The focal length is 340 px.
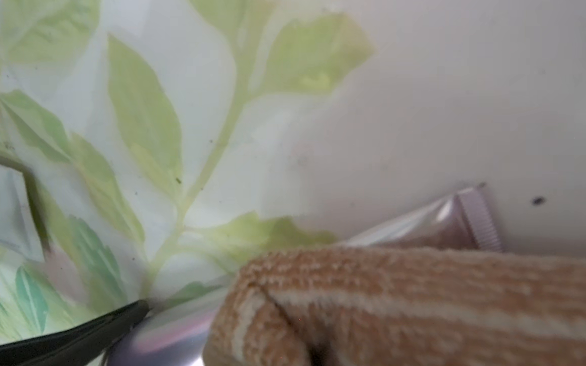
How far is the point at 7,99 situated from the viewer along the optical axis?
132mm

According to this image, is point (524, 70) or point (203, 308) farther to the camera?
point (203, 308)

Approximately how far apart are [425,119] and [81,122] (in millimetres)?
115

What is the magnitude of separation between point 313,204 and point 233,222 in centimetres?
3.0

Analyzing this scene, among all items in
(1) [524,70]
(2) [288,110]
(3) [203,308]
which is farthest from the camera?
(3) [203,308]

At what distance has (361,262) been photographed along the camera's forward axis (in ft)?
0.269

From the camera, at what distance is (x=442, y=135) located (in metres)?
0.076

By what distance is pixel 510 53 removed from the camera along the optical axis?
0.064 metres

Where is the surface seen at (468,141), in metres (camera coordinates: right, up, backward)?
(0.039, 0.009, -0.074)

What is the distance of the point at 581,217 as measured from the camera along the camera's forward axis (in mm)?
73

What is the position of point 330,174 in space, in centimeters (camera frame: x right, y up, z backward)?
(1.0, 0.2, -9.2)

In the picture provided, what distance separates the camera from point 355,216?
3.73 inches

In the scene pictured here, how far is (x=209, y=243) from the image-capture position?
12.3 centimetres

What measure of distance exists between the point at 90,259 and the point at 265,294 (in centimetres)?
11.3

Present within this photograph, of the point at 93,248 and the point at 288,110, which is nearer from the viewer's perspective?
the point at 288,110

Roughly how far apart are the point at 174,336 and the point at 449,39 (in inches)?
4.64

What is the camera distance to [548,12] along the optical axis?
0.194 ft
